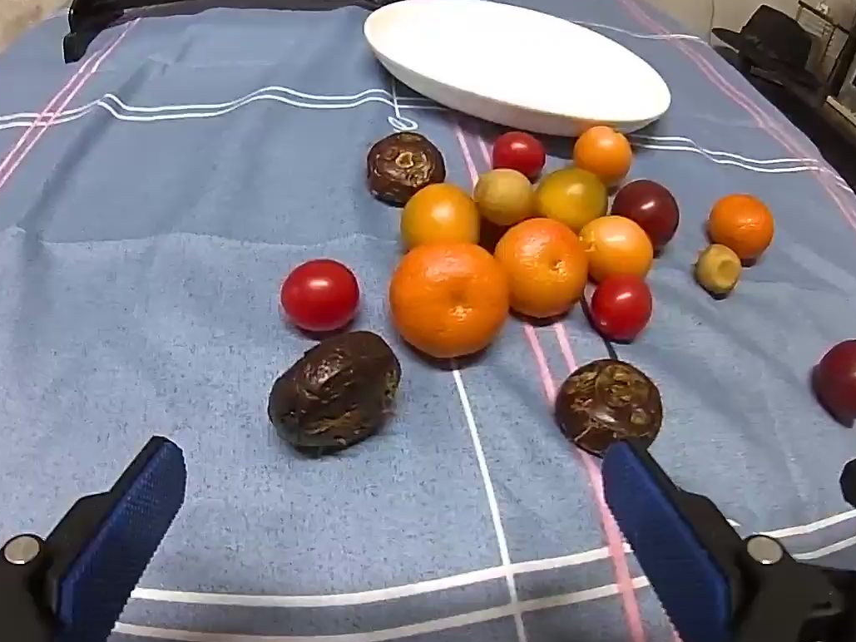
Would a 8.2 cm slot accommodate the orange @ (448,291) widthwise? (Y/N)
Y.
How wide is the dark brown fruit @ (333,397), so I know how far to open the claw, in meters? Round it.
Approximately 0.04 m.
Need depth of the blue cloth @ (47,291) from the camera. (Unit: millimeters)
Approximately 202 mm.
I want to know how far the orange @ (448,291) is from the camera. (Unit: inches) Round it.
Approximately 7 in.
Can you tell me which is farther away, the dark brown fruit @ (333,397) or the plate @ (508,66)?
The plate.
